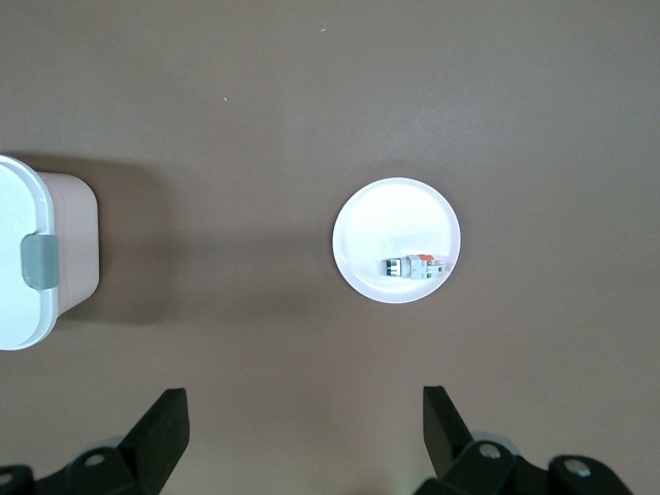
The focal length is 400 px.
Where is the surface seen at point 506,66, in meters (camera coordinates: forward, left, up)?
(0.544, -0.240, 0.251)

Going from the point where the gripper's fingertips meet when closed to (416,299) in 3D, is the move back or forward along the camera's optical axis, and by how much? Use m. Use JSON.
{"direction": "forward", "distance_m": 0.425}

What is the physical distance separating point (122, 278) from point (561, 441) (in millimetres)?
748

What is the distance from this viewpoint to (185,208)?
59.9cm

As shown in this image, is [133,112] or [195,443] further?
[195,443]

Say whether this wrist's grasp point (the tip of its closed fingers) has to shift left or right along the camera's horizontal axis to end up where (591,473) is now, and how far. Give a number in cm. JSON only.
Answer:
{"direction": "right", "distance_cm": 7.1}

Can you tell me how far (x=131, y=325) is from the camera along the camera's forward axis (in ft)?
2.088

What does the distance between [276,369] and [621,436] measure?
56.0 centimetres

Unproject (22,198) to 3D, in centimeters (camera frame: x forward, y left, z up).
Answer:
(44.9, 35.3, 5.7)

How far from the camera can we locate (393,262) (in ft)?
1.875

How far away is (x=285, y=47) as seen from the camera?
55.3 cm

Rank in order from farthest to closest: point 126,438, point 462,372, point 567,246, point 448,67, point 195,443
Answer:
1. point 195,443
2. point 462,372
3. point 567,246
4. point 448,67
5. point 126,438

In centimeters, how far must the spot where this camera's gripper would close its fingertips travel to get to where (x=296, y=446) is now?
56.7

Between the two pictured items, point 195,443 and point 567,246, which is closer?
point 567,246

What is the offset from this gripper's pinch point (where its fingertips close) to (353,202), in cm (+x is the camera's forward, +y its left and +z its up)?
(41.1, -4.1, 12.6)

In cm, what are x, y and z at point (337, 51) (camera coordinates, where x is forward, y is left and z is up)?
(55.1, -0.8, 27.5)

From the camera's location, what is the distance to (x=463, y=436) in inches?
4.51

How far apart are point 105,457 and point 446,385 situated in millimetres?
599

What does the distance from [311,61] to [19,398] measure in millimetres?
727

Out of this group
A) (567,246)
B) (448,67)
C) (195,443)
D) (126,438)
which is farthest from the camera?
(195,443)

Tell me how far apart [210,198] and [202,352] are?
246 mm

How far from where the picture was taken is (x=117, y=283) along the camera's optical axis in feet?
2.049

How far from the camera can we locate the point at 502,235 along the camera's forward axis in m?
0.584

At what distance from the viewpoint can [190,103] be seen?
1.877 feet

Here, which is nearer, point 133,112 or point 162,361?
point 133,112

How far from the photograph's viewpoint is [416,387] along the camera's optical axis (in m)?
0.632

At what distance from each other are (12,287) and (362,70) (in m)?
0.521
